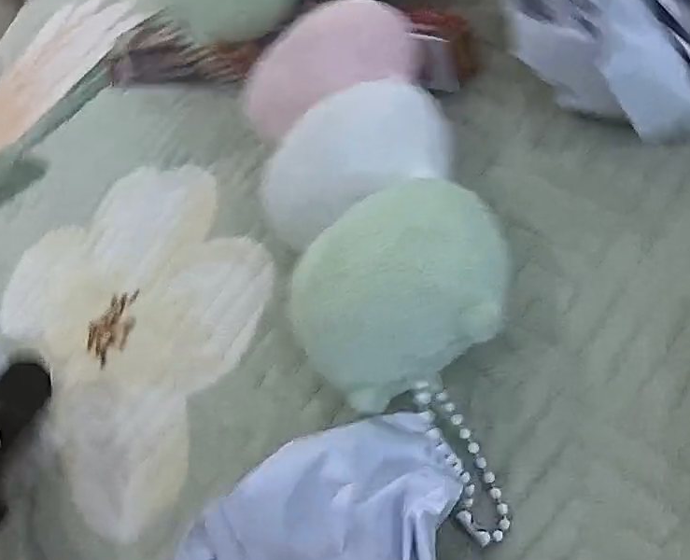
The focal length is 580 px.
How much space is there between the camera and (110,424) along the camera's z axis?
0.483ft

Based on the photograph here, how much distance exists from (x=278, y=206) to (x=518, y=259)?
5.4 cm

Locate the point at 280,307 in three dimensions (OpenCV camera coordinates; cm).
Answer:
(-1.6, 0.7, 14.3)

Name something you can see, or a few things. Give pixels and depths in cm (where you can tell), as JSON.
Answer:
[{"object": "three-ball plush toy", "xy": [389, 295], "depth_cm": 9.8}, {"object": "white bead chain", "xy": [473, 482]}]

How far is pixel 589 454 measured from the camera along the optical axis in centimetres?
9.9

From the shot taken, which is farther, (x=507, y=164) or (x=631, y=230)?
(x=507, y=164)

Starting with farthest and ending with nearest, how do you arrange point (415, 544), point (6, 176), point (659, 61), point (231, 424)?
point (6, 176) > point (231, 424) > point (659, 61) > point (415, 544)

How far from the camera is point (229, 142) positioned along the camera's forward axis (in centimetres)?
18.7

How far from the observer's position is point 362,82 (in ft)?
0.42

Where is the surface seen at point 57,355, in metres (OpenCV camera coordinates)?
(-0.094, 0.021, 0.172)

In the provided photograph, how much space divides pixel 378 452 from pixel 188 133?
0.15 m

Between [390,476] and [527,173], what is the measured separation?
82 millimetres

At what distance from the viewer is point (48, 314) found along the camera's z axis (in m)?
0.19

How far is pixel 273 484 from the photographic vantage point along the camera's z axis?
0.306ft

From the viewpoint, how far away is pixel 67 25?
0.35 meters

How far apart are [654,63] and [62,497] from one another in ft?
0.62

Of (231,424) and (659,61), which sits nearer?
(659,61)

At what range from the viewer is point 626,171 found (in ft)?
0.41
